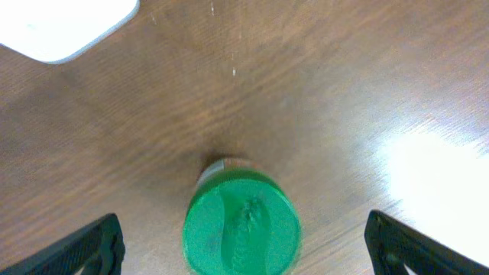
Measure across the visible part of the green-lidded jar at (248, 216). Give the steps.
Actual span: about 5.9 cm
Edges: (186, 216), (297, 216)
Apparent span = 297 - 186 = 111 px
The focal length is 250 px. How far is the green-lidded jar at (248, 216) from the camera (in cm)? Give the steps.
Depth = focal length * actual span / apparent span = 250 * 5.9 / 111 = 13.3 cm
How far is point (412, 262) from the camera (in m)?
0.07
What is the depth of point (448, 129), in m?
0.23
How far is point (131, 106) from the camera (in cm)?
20.8
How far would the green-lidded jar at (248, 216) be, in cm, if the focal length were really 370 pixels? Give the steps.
Depth = focal length * actual span / apparent span = 370 * 5.9 / 111 = 19.7 cm
